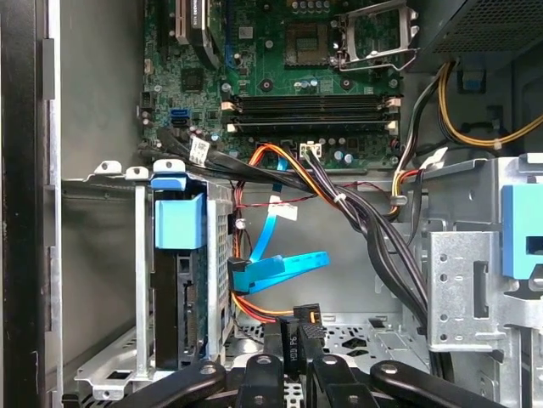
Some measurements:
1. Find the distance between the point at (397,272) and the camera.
21.0 cm.
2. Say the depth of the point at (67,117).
21.9 cm.
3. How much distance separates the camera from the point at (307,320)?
16.5 cm.
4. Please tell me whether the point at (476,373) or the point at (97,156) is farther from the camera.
The point at (97,156).
